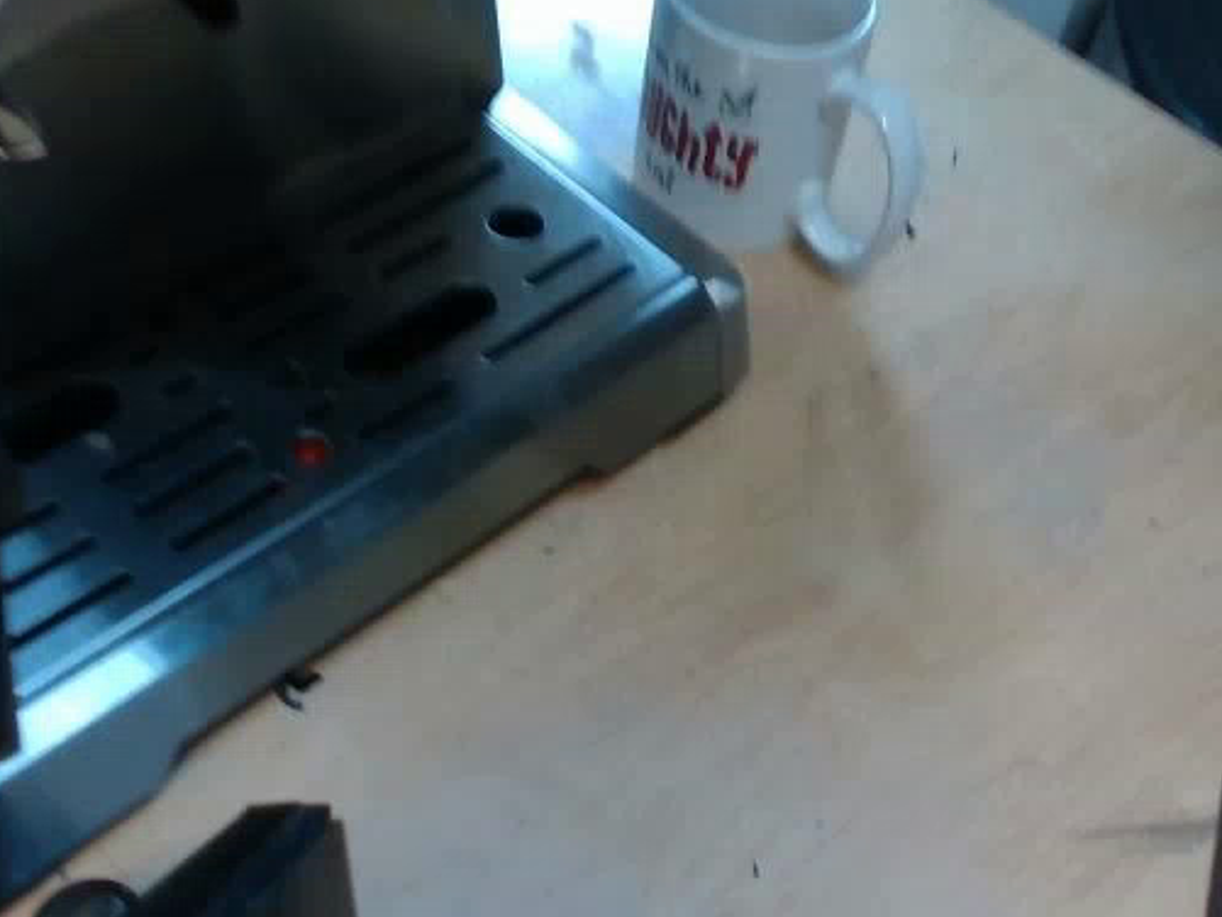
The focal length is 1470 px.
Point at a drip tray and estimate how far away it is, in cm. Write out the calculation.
Location: (479, 330)
Opposite edges: (146, 312), (362, 619)
Apparent span = sqrt((362 - 146)^2 + (619 - 312)^2) = 375 px
Physical span ≈ 11.3 cm
Depth = focal length * physical span / apparent span = 1470 * 11.3 / 375 = 44.3 cm
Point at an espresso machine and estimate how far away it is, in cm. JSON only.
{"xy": [293, 308], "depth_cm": 45.3}
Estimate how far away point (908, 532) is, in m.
0.515
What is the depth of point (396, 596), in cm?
46.3
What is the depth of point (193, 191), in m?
0.454
